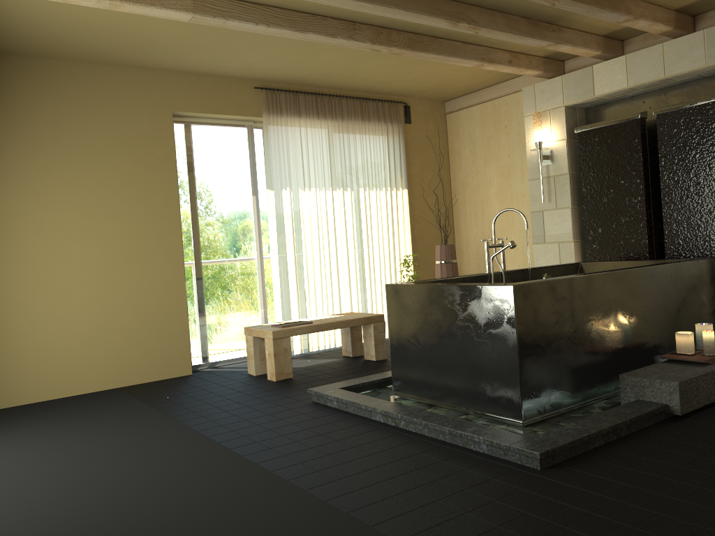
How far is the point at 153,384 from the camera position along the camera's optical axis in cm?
512

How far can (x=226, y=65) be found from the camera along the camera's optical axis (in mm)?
5343

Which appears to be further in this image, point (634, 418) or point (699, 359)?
point (699, 359)

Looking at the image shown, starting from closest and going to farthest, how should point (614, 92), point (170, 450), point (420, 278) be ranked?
1. point (170, 450)
2. point (614, 92)
3. point (420, 278)

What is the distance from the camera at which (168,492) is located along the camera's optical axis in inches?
105

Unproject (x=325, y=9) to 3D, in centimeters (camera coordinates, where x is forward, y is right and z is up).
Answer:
(427, -22, 172)

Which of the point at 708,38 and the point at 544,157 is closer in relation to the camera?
the point at 708,38

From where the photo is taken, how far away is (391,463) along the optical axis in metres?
2.82

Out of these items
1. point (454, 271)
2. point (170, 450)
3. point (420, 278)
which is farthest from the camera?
point (420, 278)

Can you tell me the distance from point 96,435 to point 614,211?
14.2 feet

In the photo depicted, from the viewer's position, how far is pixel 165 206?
535 centimetres

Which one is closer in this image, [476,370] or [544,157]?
[476,370]

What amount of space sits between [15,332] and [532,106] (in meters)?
4.85

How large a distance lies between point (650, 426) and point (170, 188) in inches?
162

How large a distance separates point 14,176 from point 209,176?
164 cm

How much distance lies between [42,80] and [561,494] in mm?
4666

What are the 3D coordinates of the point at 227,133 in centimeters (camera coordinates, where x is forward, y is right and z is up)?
(589, -123, 119)

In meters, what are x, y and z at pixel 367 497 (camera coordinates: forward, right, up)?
(2.46, 0.04, -0.95)

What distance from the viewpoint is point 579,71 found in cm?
545

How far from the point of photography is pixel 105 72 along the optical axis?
16.7ft

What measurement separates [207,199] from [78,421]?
2398mm

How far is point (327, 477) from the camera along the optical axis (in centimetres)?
271

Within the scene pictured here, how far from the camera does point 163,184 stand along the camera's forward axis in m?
5.35
